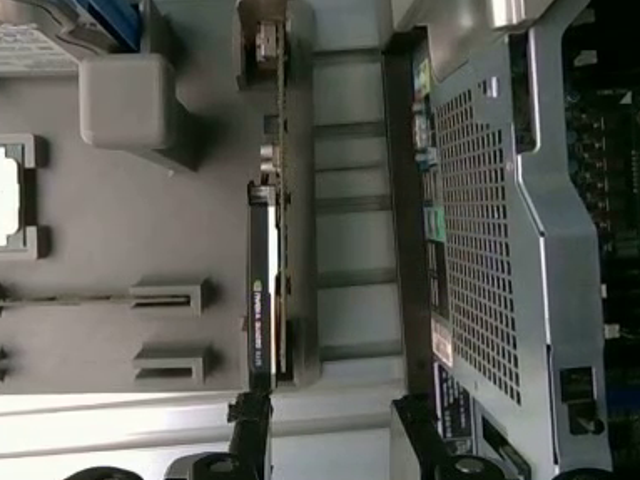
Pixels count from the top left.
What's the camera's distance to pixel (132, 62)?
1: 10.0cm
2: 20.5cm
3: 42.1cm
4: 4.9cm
2
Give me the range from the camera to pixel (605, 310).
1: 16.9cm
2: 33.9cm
2
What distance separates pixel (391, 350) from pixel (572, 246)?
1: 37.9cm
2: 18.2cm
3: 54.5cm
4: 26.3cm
2
